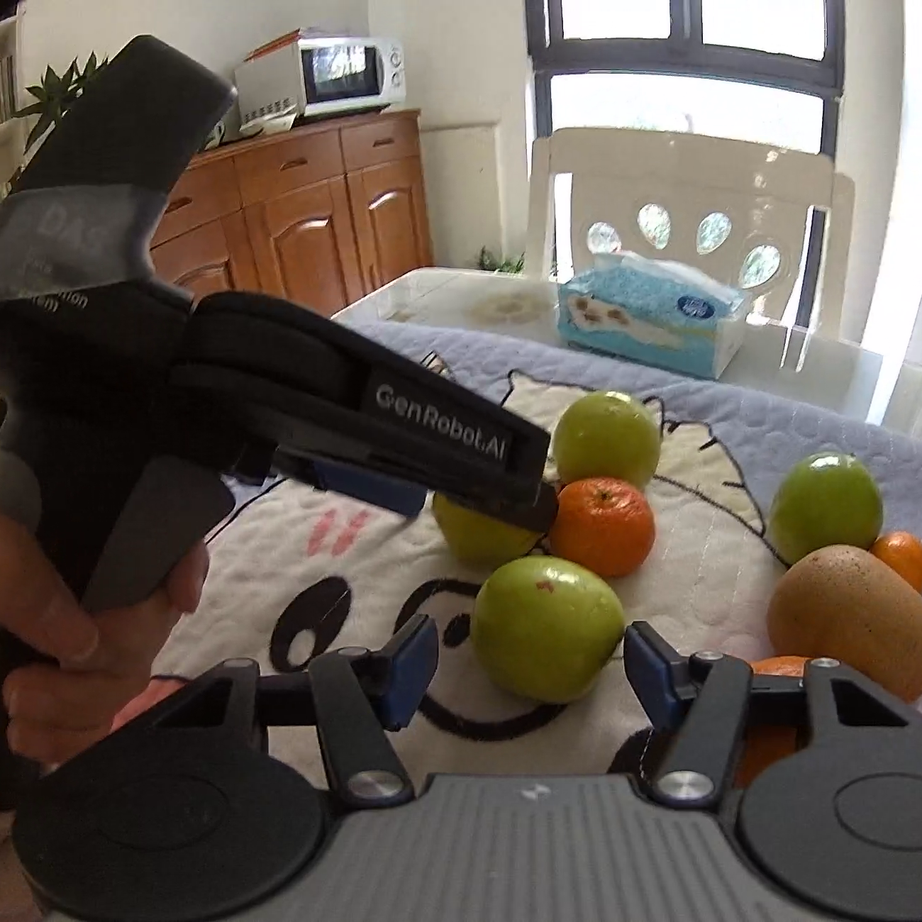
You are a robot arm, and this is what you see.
Prompt: How wide is the green apple at pixel [549, 622] where the fingers would close on it?
a. 0.043 meters b. 0.028 meters
Response: a

Prompt: Tell me the distance between the green apple at pixel [549, 622] and the small orange fruit at pixel [903, 552].
a. 0.340 meters b. 0.219 meters c. 0.142 meters
Response: c

Prompt: From the camera, how far is the small orange fruit at pixel [903, 552]?
a. 0.167 meters b. 0.100 meters c. 0.281 meters
Response: a

